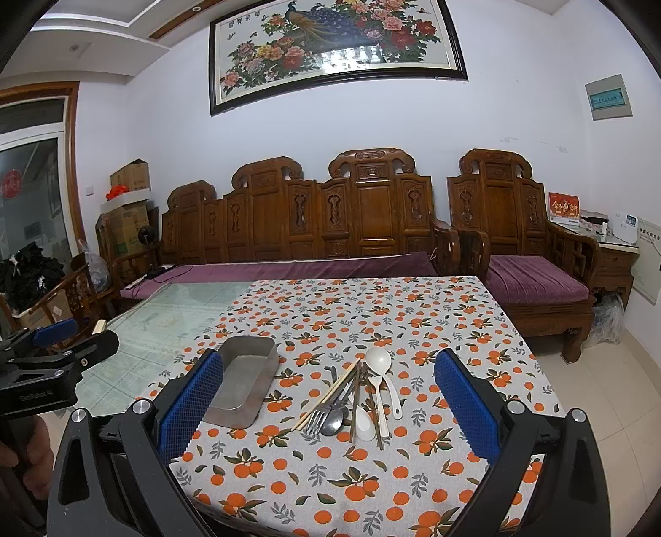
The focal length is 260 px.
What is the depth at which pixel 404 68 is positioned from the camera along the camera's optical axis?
123.6cm

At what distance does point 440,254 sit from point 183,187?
1939 millimetres

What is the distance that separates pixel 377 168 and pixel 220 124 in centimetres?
121.9

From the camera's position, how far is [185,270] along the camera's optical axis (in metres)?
1.72

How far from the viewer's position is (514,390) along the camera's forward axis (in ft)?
1.14

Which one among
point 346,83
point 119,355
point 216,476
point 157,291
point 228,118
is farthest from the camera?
point 228,118

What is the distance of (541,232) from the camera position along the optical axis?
123.2 centimetres

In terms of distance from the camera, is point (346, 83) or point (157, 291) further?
point (346, 83)

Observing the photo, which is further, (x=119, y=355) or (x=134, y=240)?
(x=134, y=240)

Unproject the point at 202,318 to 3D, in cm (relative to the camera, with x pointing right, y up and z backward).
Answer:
(-42.0, -15.9, -76.9)

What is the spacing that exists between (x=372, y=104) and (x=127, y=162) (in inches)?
93.68

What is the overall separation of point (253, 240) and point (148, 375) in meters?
1.31

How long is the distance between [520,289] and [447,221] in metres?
0.74

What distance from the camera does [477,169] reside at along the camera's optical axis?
1.34 metres

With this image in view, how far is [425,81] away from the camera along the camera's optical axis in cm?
125.0

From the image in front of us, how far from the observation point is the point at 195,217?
1821mm

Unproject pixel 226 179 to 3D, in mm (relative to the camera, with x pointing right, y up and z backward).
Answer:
(-768, 665, -1744)

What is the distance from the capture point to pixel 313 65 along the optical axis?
1344 millimetres

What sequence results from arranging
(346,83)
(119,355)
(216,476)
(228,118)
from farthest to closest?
(228,118)
(346,83)
(119,355)
(216,476)

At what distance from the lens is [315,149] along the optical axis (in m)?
1.55

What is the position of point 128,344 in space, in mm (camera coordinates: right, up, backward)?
(-649, -235, -622)

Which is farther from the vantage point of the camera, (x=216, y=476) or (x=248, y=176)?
(x=248, y=176)

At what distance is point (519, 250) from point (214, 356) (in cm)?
171.7
